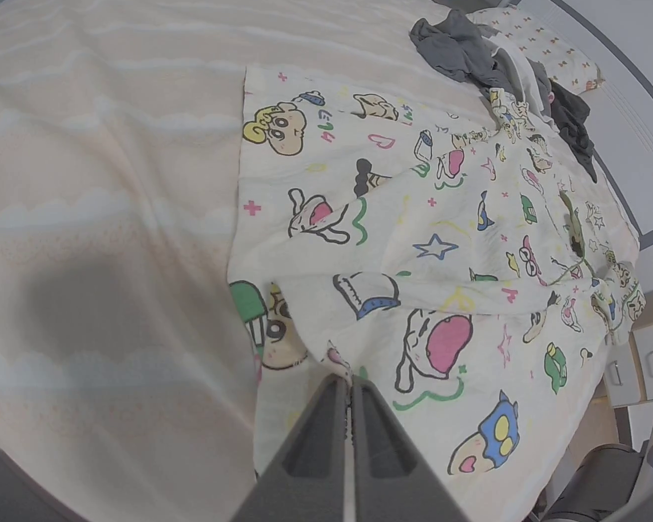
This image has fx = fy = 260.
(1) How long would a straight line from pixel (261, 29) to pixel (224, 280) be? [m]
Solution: 0.278
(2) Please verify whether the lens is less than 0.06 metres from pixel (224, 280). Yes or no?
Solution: No.
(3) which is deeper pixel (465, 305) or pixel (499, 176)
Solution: pixel (499, 176)
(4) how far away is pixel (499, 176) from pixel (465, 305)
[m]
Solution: 0.221
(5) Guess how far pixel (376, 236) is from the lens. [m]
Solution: 0.139
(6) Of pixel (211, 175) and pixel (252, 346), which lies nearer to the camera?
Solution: pixel (252, 346)
